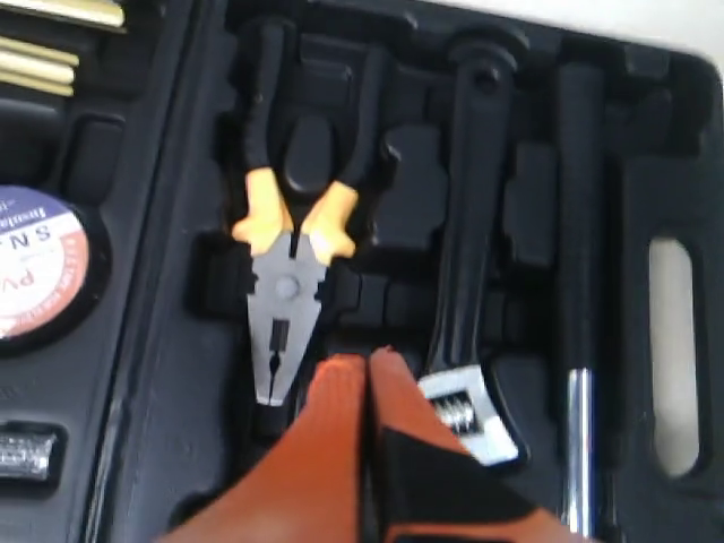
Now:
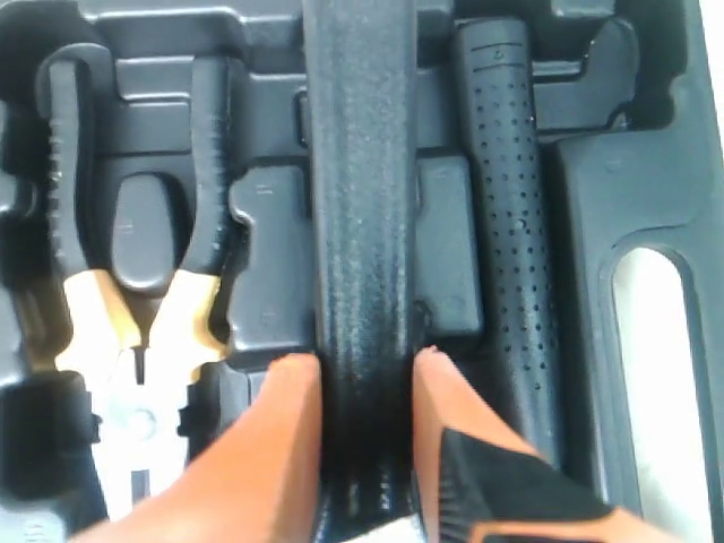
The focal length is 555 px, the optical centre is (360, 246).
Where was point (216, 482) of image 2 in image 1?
on the gripper
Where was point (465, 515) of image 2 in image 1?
on the gripper
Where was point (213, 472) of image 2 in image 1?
on the gripper
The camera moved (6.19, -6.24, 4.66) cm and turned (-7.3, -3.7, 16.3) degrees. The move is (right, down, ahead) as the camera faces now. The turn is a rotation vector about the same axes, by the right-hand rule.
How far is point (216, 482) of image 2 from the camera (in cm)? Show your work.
In image 1: it moves with the camera, so can't triangulate
Estimated depth ~ 7.0 cm
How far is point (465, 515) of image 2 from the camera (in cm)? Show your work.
In image 1: it moves with the camera, so can't triangulate
Estimated depth ~ 7.0 cm
